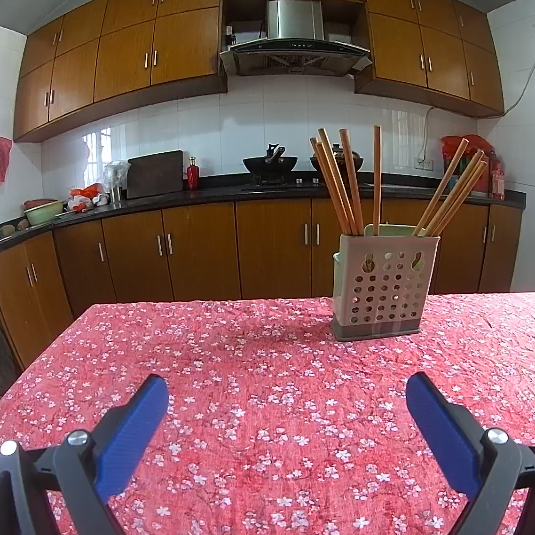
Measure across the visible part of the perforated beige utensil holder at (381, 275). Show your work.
True span ≈ 15.2 cm
Edges: (384, 336), (387, 224)
Span in the image = sqrt((387 - 384)^2 + (336 - 224)^2) = 112 px
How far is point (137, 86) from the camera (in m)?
1.17
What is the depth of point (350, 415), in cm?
25.5
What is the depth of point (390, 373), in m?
0.31
